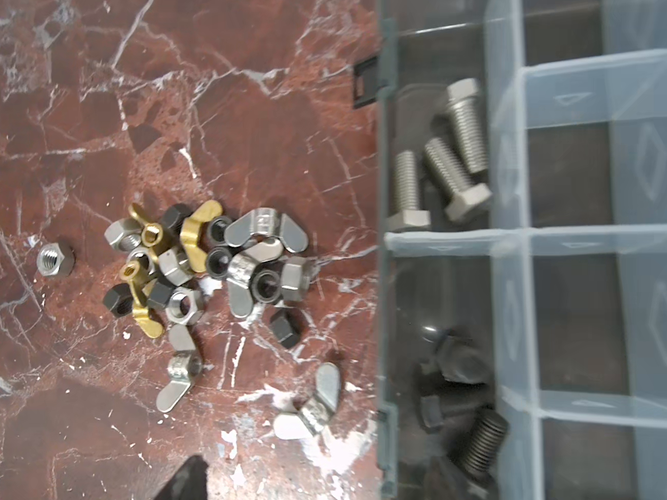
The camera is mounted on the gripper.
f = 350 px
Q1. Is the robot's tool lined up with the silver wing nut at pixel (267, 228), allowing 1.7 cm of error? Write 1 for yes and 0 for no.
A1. 0

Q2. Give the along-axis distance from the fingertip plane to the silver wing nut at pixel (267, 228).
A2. Close to 0.15 m.

